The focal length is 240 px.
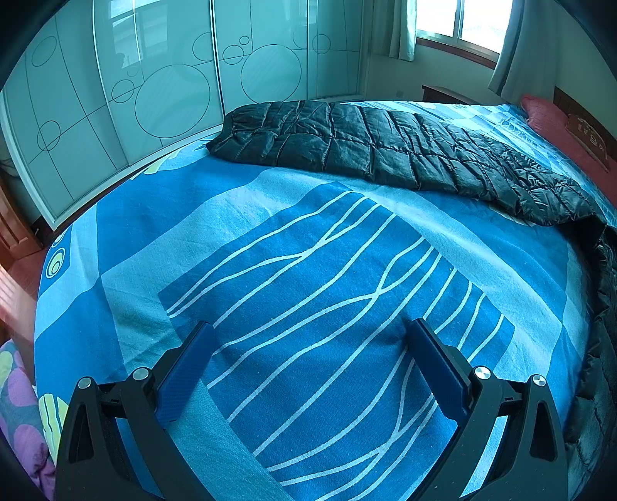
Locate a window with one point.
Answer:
[455, 19]

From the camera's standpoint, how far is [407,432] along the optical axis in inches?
3.01

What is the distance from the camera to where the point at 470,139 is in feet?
0.77

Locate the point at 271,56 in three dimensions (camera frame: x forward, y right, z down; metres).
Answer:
(1.259, -0.294, -1.485)

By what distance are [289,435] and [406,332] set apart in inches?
2.93

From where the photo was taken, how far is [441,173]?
0.18 meters

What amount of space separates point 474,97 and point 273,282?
197.1 centimetres

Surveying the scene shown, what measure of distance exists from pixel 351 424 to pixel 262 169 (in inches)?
7.78

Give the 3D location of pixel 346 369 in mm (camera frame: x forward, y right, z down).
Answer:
(98, 16, 51)

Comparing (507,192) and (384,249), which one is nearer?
(384,249)

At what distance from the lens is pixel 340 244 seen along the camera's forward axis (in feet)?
0.47

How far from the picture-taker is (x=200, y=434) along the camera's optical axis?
0.07m

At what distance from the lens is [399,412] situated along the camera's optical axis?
8.3cm

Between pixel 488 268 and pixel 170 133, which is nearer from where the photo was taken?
pixel 488 268

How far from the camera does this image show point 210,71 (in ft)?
3.68

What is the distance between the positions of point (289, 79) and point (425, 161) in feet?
6.21

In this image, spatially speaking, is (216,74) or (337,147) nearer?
(337,147)

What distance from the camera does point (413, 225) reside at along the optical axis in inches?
5.98
